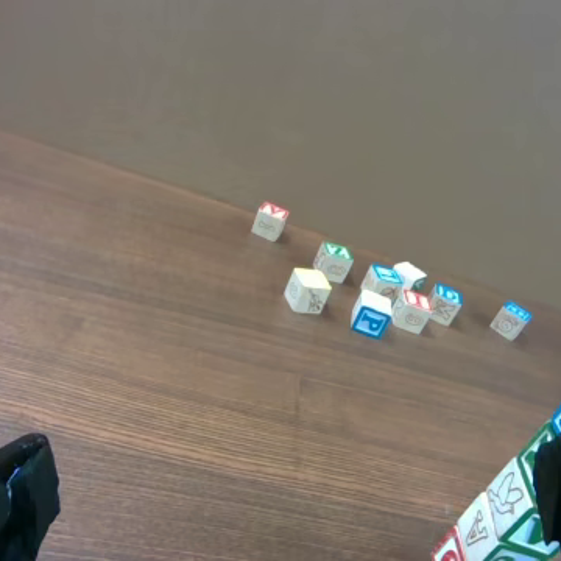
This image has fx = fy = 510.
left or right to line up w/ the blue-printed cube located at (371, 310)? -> right
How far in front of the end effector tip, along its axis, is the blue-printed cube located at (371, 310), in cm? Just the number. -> 33.9
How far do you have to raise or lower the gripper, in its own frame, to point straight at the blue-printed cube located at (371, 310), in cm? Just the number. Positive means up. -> -15.9
